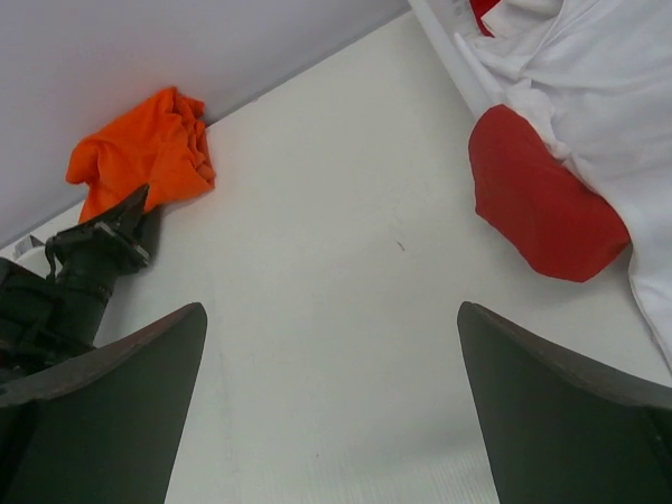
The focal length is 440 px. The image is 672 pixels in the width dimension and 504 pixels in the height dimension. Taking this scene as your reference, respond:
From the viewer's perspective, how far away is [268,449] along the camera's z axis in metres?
0.386

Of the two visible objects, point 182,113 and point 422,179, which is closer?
point 422,179

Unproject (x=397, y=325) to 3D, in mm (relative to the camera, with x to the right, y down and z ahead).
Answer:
(54, 65, 385)

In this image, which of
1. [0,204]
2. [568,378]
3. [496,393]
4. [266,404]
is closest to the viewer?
[568,378]

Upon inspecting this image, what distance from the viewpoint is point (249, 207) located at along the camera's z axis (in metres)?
0.511

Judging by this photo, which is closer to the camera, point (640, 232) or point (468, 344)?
point (468, 344)

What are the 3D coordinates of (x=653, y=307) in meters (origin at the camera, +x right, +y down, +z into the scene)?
(0.223, 0.039, 0.306)

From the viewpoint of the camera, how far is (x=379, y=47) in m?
0.531

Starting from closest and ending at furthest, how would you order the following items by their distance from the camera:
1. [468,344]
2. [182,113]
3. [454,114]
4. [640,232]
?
[468,344]
[640,232]
[454,114]
[182,113]

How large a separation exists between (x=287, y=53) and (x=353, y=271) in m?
0.324

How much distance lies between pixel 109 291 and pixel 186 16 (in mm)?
325

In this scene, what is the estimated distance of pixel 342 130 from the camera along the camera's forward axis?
501 millimetres

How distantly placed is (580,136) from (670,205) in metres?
0.120

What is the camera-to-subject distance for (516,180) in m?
0.281

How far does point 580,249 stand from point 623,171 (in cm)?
5.7

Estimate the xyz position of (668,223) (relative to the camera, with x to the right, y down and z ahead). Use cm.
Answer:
(19.1, -1.6, 25.1)

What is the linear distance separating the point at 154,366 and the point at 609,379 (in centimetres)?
10.1

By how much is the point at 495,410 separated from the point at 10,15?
23.18 inches

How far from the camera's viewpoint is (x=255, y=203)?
51.0cm

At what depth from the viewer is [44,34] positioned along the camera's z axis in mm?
479

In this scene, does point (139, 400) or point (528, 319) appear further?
point (528, 319)

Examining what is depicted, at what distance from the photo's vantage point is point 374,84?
1.672 feet

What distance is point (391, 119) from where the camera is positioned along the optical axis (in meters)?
0.480
